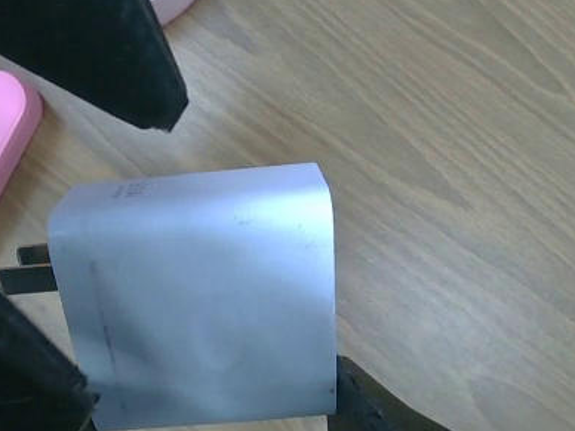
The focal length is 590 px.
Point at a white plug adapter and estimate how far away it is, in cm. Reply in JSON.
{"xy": [196, 282], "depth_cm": 11.7}
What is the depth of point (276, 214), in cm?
11.2
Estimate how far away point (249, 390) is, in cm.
12.8
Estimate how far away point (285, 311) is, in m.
0.119
